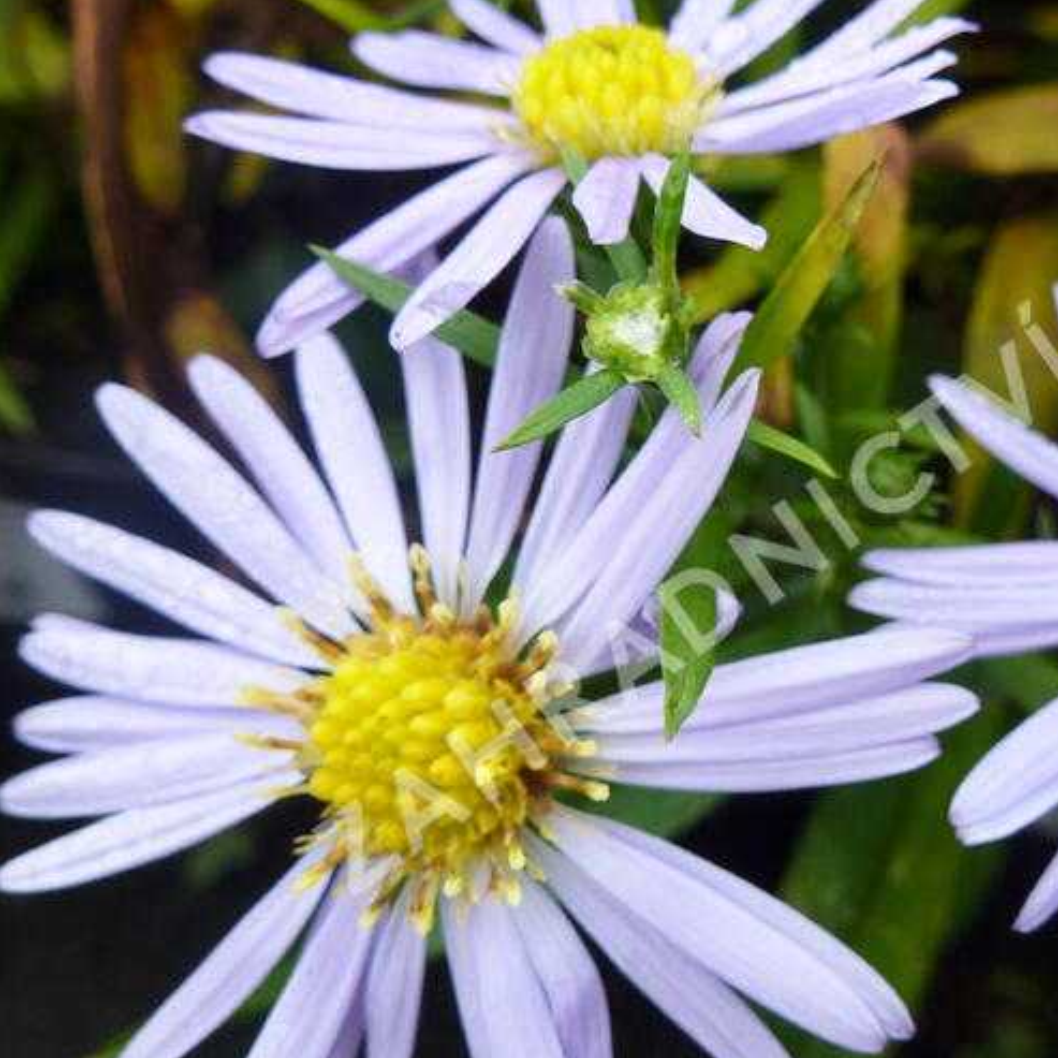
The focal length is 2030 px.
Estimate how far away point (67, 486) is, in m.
0.12
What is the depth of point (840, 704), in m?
0.07
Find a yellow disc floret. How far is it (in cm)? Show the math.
Pixel: (430, 750)
Edges: (417, 552), (430, 917)
Size in pixels = sqrt((430 - 417)^2 + (917 - 552)^2) = 365 px
Actual size ≈ 1.3 cm
Depth = focal length * actual size / size in pixels = 2030 * 1.3 / 365 = 7.2 cm
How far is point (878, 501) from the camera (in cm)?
7.4
